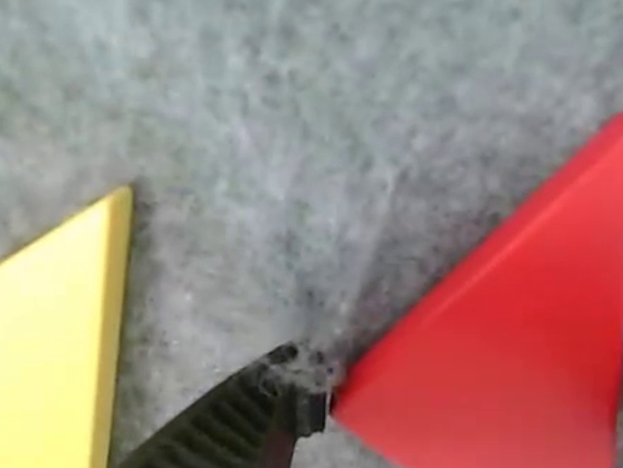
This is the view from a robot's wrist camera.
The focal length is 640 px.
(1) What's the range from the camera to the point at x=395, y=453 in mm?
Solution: 111mm.
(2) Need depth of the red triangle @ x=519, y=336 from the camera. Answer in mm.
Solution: 97mm.
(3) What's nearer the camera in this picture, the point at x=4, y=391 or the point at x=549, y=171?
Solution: The point at x=549, y=171.
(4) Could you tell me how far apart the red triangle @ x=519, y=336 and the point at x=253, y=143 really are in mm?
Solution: 50mm.
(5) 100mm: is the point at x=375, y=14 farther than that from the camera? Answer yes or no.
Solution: No.
